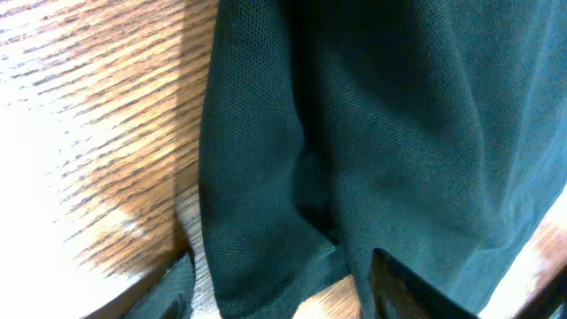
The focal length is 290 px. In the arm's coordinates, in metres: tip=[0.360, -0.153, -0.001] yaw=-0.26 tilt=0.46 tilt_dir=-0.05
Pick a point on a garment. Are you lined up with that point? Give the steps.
Garment: at (384, 128)
Where the gripper would land: (277, 256)
Gap right in the image ~ 0.034 m
Gap up in the image ~ 0.043 m
Image right, in the arm's axes = (cos(yaw), sin(yaw)) = (cos(-0.26), sin(-0.26)) = (0.966, -0.257)
Image up, in the arm's axes = (-sin(yaw), cos(yaw)) = (0.257, 0.966)
Move = gap right * image right + gap up * image up = 0.034 * (0.966, -0.257) + 0.043 * (0.257, 0.966) = (0.044, 0.033) m
New position = tip + move = (0.360, -0.153) + (0.044, 0.033) = (0.404, -0.120) m
Distance to move = sqrt(0.044**2 + 0.033**2) = 0.055 m
Lined up (within 0.02 m)? 0.055 >= 0.02, so no
